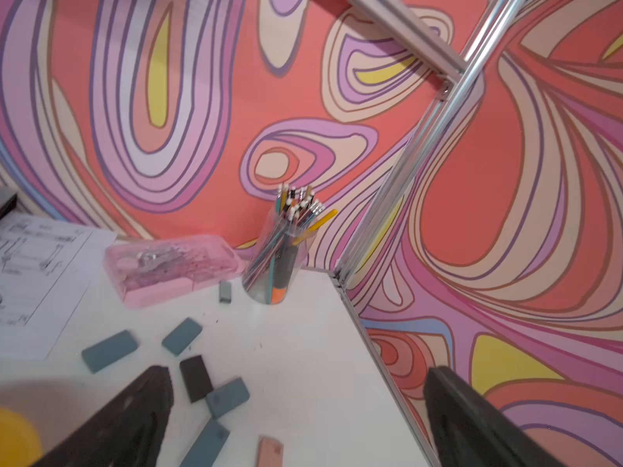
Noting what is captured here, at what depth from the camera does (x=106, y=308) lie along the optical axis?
32.1cm

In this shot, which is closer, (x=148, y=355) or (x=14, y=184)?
(x=148, y=355)

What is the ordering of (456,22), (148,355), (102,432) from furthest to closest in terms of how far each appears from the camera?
(456,22), (148,355), (102,432)

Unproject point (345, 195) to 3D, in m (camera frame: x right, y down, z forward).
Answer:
(0.076, -0.082, 0.594)

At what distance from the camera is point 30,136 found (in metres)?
0.350

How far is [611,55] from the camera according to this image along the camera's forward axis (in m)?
0.342

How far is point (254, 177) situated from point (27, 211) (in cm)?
35.1

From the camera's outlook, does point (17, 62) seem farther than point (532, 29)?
No

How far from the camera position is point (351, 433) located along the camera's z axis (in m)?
0.346

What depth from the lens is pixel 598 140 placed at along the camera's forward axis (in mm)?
341

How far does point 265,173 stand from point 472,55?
0.433 meters

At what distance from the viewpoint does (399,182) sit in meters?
0.593

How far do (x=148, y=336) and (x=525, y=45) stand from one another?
0.683 meters

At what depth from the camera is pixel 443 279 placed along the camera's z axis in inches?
19.27

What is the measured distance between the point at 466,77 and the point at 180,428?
0.665m

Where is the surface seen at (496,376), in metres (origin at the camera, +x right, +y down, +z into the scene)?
(0.269, 0.195, 0.391)

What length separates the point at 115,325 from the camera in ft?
1.014

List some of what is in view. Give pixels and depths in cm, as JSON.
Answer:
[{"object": "pink case", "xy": [172, 266], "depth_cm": 39.8}]
